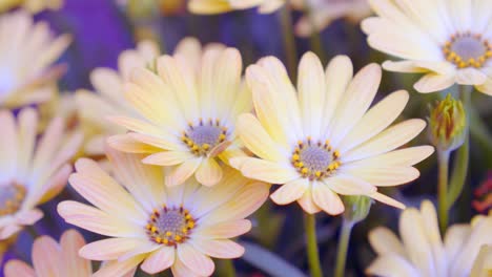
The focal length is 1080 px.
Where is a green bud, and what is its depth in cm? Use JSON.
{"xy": [447, 124], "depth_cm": 32.7}
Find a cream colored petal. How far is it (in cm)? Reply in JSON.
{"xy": [311, 94], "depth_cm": 33.9}
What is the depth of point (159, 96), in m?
0.337
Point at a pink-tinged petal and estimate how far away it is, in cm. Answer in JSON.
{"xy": [96, 219], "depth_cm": 31.2}
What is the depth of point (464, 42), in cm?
35.9
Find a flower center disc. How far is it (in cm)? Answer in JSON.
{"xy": [169, 226], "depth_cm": 32.9}
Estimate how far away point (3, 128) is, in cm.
38.7
